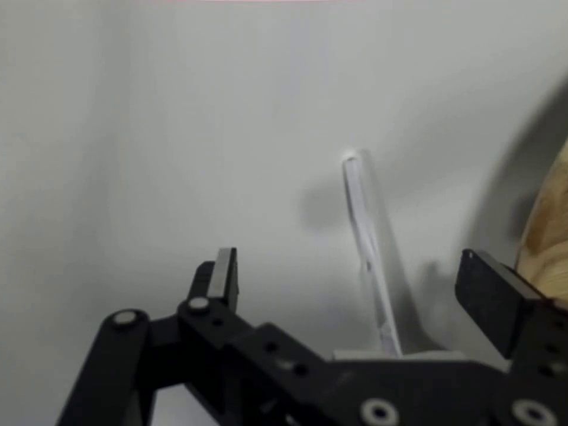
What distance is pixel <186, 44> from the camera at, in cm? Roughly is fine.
Close to 14cm.

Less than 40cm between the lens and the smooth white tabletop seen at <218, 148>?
Yep.

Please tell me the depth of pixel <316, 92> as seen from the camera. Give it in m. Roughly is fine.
It's about 0.15m away.

